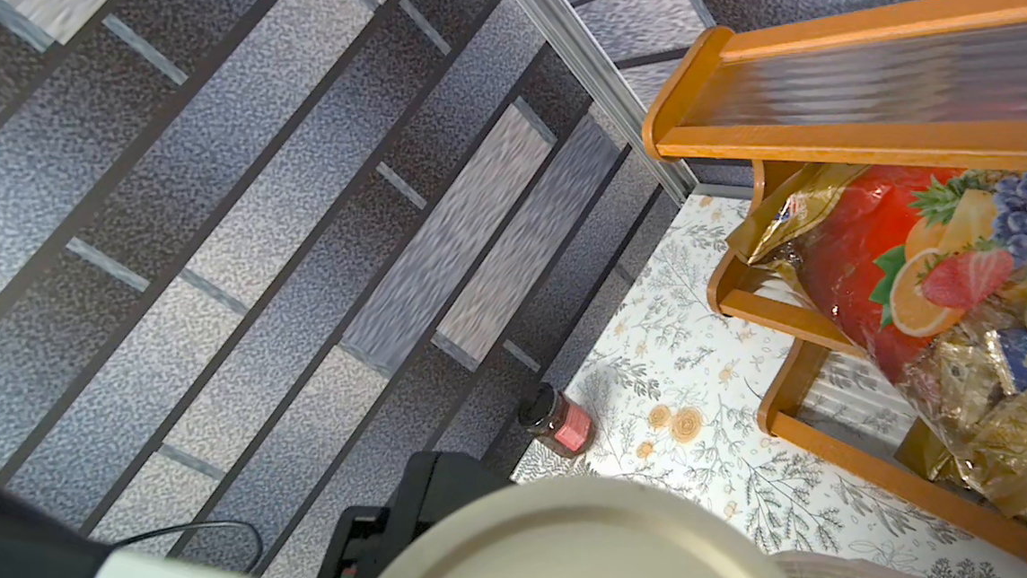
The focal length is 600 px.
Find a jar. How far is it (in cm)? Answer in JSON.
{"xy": [551, 416], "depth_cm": 68.2}
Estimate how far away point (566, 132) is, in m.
0.814
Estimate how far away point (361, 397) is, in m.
0.716
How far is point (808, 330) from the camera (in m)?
0.427
